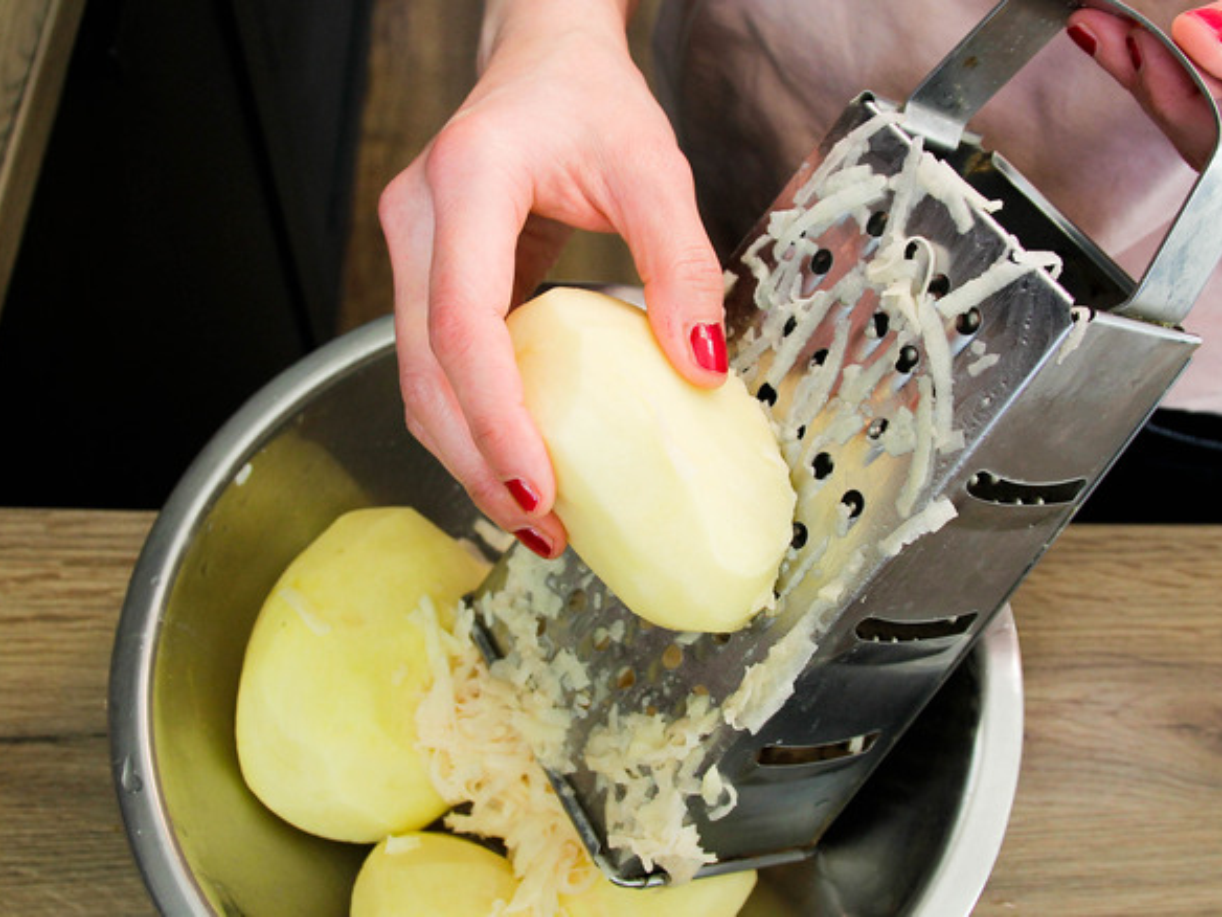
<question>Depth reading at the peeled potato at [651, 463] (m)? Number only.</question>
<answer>0.34</answer>
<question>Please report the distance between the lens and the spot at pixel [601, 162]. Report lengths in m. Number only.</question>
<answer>0.37</answer>
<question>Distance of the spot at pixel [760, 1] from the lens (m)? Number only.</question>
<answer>0.49</answer>
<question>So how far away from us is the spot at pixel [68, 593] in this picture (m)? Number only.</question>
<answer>0.47</answer>
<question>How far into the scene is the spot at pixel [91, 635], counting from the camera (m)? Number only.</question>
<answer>0.46</answer>
